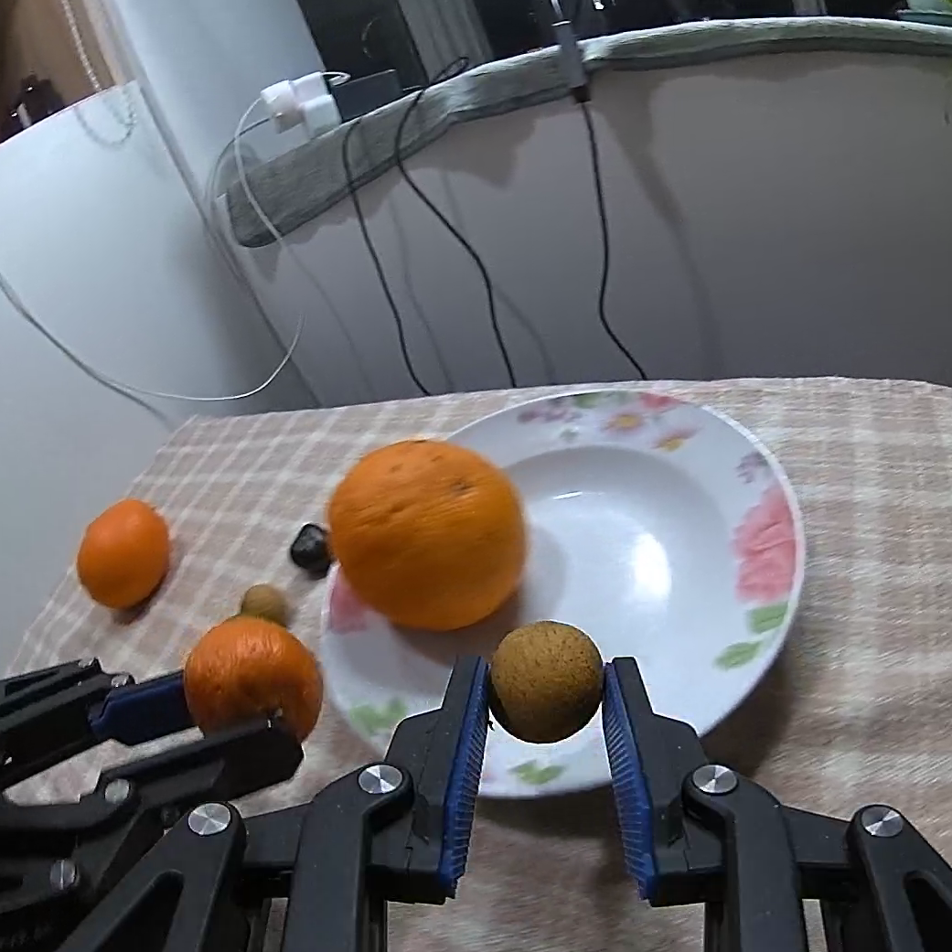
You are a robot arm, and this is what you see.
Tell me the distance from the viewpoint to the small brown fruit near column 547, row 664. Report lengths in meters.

That's 0.113m.

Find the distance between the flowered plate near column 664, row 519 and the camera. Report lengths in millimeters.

It's 220mm away.

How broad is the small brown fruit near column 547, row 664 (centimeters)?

I'd estimate 2.3cm.

